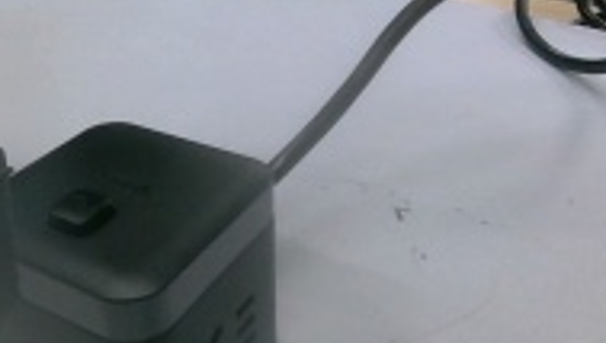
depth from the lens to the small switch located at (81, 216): 15 cm
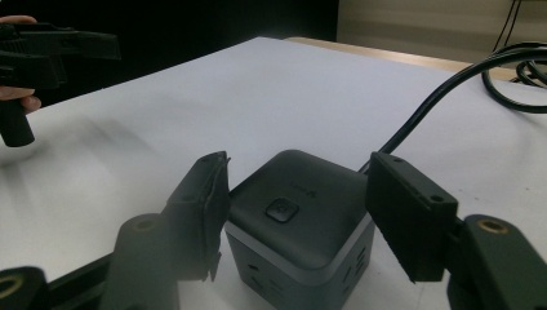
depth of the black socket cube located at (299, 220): 12 cm
